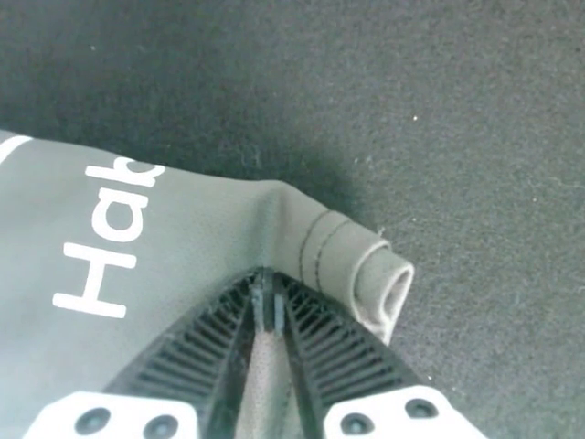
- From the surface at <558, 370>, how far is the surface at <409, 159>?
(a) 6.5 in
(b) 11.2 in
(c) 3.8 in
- c
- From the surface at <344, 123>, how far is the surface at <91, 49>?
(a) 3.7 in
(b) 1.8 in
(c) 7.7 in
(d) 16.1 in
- a
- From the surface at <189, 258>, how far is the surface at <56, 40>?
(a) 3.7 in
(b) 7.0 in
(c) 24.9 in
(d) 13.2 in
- a
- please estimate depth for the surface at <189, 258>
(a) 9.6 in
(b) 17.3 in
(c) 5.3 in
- c
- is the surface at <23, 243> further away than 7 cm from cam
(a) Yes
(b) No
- a
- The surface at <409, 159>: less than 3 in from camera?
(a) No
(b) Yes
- a
